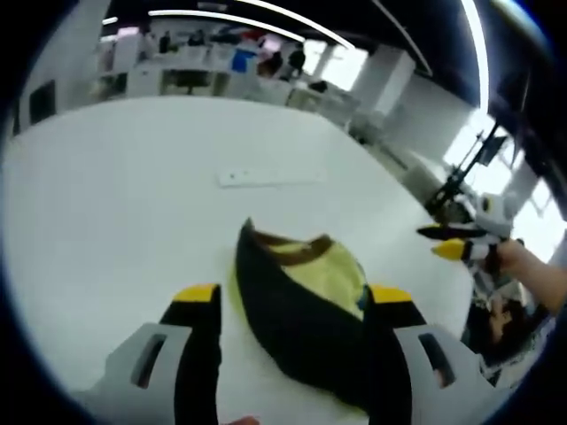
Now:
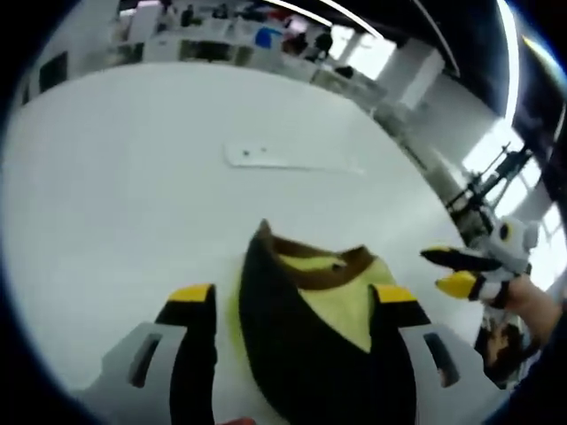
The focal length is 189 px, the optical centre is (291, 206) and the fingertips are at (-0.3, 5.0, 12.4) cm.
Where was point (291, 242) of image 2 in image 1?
[268, 235]
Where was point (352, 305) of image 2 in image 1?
[319, 275]
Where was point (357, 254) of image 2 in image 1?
[320, 239]
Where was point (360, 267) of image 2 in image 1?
[321, 249]
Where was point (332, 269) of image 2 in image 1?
[301, 251]
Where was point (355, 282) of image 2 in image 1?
[320, 259]
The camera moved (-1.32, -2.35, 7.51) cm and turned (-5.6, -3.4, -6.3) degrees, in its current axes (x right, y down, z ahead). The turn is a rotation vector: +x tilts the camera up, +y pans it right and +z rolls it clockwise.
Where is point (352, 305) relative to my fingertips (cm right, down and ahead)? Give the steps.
In image 1: (319, 275)
Lens distortion: too large to triangulate
Estimated depth ≈ 16.5 cm
Right of the camera ≈ 6.2 cm
Down from the camera ≈ 9.9 cm
Offset = (right, down, depth) − fingertips = (6.2, 9.9, 16.5) − (-0.3, 5.0, 12.4) = (6.5, 4.9, 4.1) cm
Between the fingers? no
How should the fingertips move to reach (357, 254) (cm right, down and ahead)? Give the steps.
In image 1: (320, 239)
Lens distortion: small
Corrected for the turn = (320, 239) rotated by (5.6, 3.4, 6.3) degrees = (328, 224)
Shift in y = 224 − 254 = -30 px
Pixels from centre = 224 − 206 = 18 px
Depth = (focal length × move down − pixels from centre × move ahead) ÷ shift = (189 × (-2.35) − 18 × 7.51) ÷ (-30) = (-444.15 − 135.18) ÷ (-30) = -579.33 ÷ (-30) = 19.3 cm
Right of the camera ≈ 7.3 cm
Down from the camera ≈ 5.2 cm
Offset = (right, down, depth) − fingertips = (7.3, 5.2, 19.3) − (-0.3, 5.0, 12.4) = (7.6, 0.2, 6.9) cm
Between the fingers? no
